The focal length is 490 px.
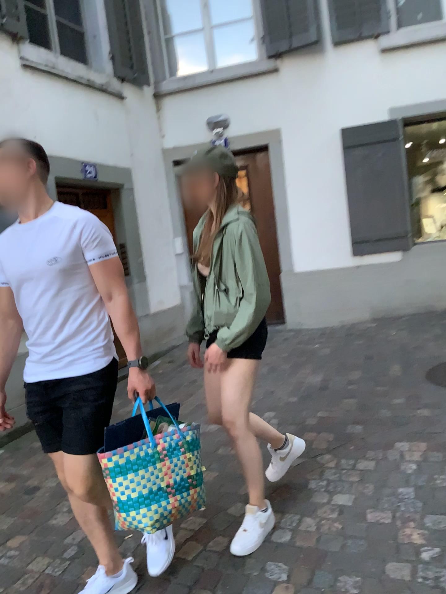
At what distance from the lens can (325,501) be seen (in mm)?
2312

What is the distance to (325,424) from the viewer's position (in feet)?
10.3

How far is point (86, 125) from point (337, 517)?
3.94 meters

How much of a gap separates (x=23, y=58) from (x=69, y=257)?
10.2ft

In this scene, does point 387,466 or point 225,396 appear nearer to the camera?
point 225,396

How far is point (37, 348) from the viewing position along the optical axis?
1.81 m

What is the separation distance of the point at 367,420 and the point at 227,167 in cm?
191

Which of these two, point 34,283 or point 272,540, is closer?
point 34,283

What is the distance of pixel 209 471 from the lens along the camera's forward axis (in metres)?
2.32

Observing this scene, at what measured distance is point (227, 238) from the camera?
78.6 inches

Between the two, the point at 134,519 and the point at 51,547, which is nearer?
the point at 134,519

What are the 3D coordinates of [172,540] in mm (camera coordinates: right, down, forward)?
(-208, 1042, 2059)

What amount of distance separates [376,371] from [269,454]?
174cm

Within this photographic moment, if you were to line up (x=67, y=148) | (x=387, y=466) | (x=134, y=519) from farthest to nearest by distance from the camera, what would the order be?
(x=67, y=148), (x=387, y=466), (x=134, y=519)

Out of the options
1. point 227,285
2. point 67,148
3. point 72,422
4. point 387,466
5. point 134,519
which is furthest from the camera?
point 67,148

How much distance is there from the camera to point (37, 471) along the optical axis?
10.3ft

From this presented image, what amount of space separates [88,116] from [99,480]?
3.76 meters

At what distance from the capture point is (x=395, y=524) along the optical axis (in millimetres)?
2080

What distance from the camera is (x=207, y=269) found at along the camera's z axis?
214 centimetres

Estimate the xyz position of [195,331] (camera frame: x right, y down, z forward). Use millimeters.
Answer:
(-124, 192, 2291)

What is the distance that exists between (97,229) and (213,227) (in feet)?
1.67

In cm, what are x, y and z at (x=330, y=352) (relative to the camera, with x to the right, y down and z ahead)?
(99, 57, 454)

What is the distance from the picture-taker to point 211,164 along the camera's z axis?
6.67ft
